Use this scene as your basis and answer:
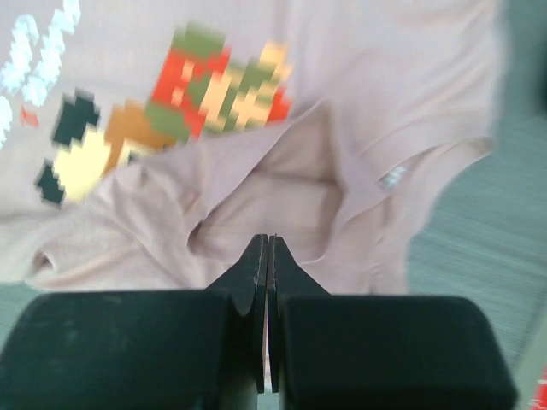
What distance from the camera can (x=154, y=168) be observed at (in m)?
0.223

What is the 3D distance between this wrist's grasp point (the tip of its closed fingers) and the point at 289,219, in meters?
0.083

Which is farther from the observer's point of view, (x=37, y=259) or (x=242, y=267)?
(x=37, y=259)

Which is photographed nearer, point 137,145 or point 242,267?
point 242,267

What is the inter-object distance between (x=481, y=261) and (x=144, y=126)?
26.9 centimetres

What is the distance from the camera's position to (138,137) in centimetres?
24.0

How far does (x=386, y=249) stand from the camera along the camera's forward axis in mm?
242

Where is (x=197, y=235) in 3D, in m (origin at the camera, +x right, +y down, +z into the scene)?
(-0.052, 0.021, 0.224)

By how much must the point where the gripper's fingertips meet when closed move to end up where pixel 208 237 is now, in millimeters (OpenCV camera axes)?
(-41, 4, 75)

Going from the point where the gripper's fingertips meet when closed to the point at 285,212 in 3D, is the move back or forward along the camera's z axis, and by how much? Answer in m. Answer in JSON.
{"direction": "forward", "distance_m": 0.080}

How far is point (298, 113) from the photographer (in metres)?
0.236

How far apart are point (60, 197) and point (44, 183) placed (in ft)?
0.049

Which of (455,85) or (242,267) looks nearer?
(242,267)

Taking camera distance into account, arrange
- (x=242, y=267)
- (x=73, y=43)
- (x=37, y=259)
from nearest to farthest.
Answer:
(x=242, y=267) → (x=37, y=259) → (x=73, y=43)

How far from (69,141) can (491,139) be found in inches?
12.20

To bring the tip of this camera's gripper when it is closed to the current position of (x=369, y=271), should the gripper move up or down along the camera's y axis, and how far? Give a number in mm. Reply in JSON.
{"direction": "down", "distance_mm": 30}

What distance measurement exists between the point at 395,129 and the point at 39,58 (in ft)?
0.850

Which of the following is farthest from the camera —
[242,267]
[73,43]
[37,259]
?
[73,43]

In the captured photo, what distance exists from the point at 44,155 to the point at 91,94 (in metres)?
0.056

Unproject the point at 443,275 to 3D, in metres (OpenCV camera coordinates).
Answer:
(0.126, 0.053, 0.250)

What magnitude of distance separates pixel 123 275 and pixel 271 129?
0.145 metres

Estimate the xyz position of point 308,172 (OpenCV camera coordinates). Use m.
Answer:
(0.024, -0.023, 0.236)

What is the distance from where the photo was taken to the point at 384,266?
244 millimetres

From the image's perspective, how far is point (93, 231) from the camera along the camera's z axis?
225 mm

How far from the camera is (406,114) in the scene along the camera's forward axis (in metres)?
0.237

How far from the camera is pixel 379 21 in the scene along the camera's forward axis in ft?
0.777

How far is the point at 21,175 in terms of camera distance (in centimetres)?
23.9
